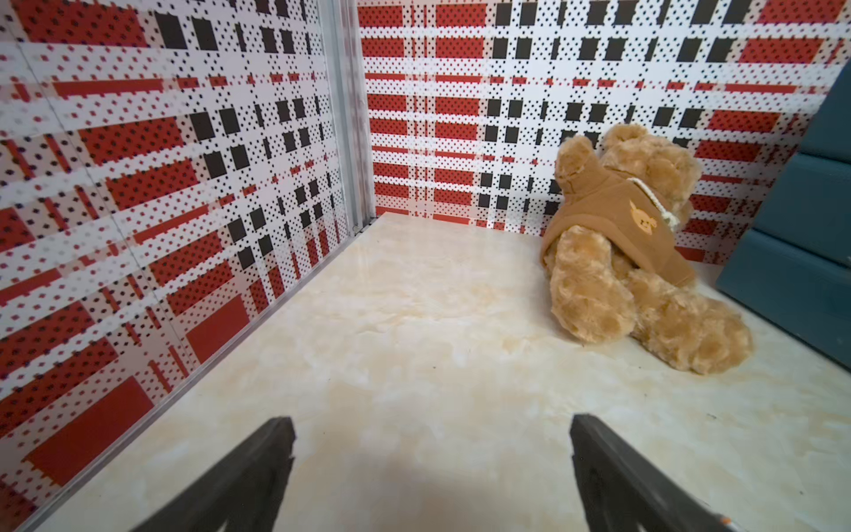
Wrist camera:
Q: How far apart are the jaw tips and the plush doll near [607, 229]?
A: roughly 11.0in
